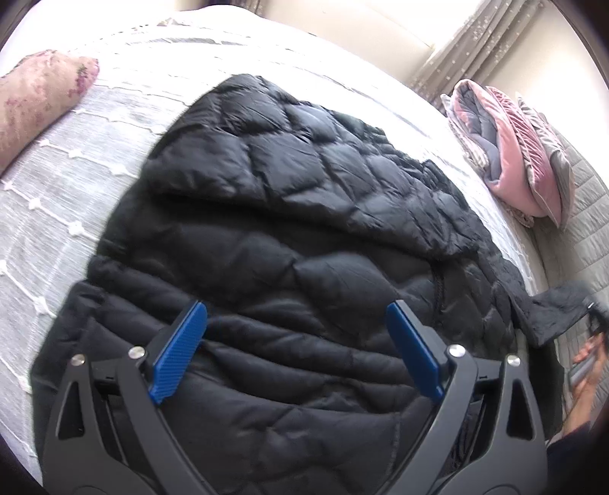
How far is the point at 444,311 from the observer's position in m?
0.20

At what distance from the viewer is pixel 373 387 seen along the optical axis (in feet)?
0.42

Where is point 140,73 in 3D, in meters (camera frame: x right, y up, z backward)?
(-0.256, 0.275, -0.248)

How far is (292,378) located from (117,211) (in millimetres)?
158

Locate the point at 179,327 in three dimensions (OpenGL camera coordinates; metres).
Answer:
(-0.047, -0.035, -0.082)

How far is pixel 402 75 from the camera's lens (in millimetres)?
1686

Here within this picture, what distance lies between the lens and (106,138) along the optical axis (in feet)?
0.57

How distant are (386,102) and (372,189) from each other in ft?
1.89

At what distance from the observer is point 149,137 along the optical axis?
0.20 m

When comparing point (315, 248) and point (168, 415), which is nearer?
point (168, 415)

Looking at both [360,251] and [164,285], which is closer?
[164,285]

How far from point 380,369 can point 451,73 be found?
248.7 cm

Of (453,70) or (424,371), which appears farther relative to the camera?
(453,70)

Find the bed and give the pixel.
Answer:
(57, 213)

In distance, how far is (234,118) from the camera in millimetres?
171

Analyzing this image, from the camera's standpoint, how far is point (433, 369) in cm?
6.1

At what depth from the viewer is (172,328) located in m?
0.08

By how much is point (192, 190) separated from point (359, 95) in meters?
0.55
